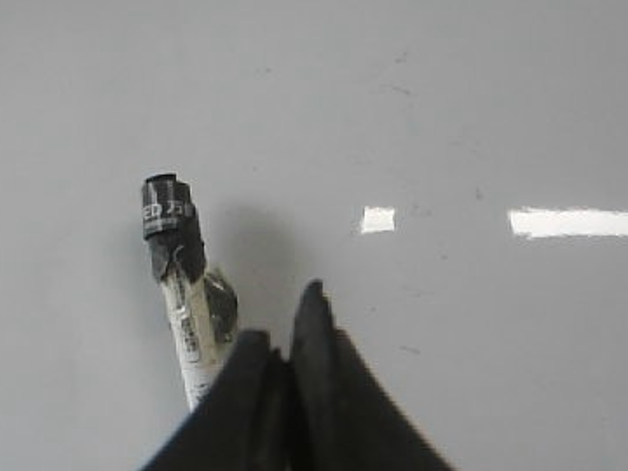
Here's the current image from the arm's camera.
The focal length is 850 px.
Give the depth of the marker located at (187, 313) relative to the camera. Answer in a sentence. That's 32.9 centimetres.
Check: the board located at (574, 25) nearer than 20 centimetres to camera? No.
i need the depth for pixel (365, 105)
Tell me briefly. About 36.4 centimetres from the camera.
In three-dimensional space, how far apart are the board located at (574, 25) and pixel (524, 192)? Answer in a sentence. They're about 7.6 centimetres apart.
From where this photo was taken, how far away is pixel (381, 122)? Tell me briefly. 36.3 centimetres.
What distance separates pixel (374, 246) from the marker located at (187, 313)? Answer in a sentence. They're about 8.4 centimetres apart.
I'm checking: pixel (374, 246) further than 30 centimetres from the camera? Yes.
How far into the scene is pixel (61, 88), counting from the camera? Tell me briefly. Close to 36.3 centimetres.
